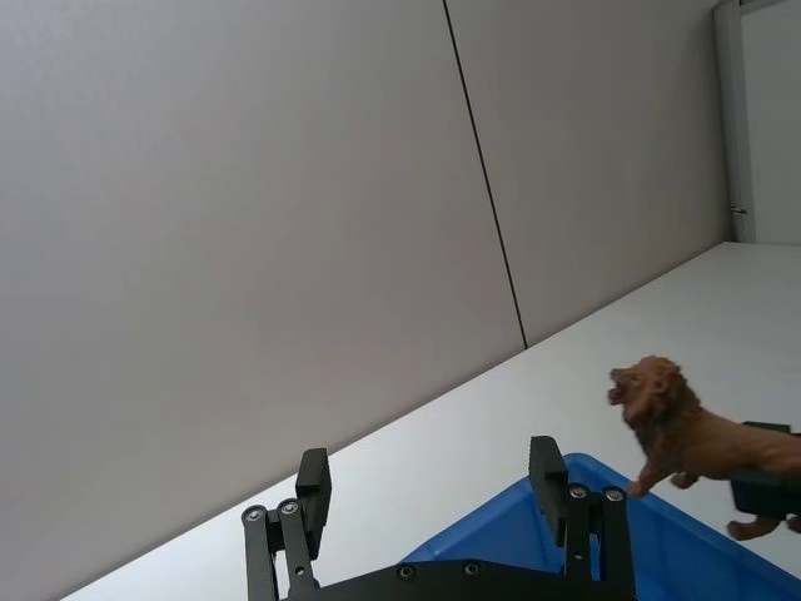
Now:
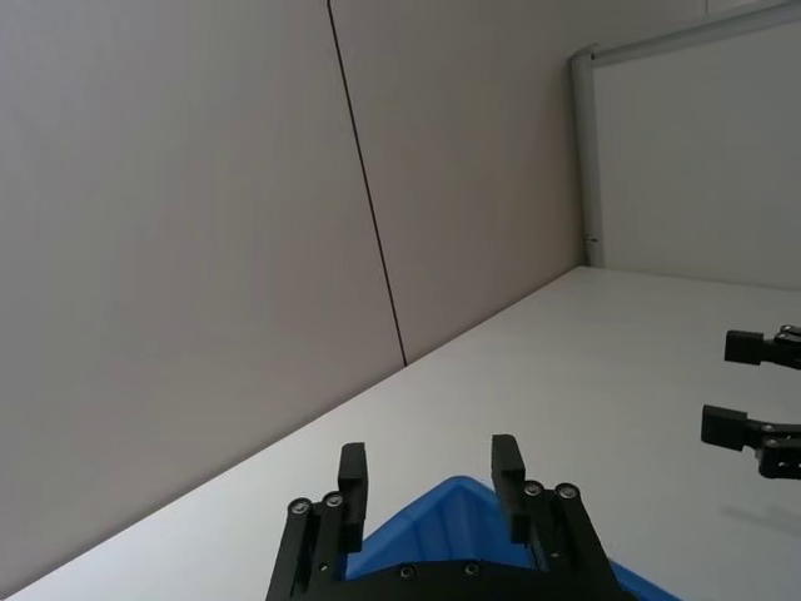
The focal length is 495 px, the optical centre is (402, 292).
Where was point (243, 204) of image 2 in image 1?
[364, 194]
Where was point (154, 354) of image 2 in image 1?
[290, 334]
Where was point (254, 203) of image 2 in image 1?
[374, 192]
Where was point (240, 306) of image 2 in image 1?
[364, 289]
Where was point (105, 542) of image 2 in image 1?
[255, 495]
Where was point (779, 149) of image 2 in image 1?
out of view
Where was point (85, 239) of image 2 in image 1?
[232, 233]
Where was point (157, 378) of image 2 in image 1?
[293, 355]
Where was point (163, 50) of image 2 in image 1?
[290, 58]
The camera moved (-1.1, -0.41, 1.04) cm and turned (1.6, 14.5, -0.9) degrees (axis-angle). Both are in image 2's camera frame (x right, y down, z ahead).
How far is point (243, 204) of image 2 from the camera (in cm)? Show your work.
In image 1: (364, 194)
Lens distortion: small
Without the rotation = (364, 194) rotated by (-1.6, -14.5, 0.9) degrees = (235, 202)
Shift in x = 235 - 243 = -8 px, too small to triangulate
Estimated depth: about 49.1 cm
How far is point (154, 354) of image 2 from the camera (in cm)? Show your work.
In image 1: (290, 334)
Lens distortion: small
Without the rotation = (290, 334) rotated by (-1.6, -14.5, 0.9) degrees = (146, 350)
Shift in x = 146 - 154 = -8 px, too small to triangulate
Estimated depth: about 45.3 cm
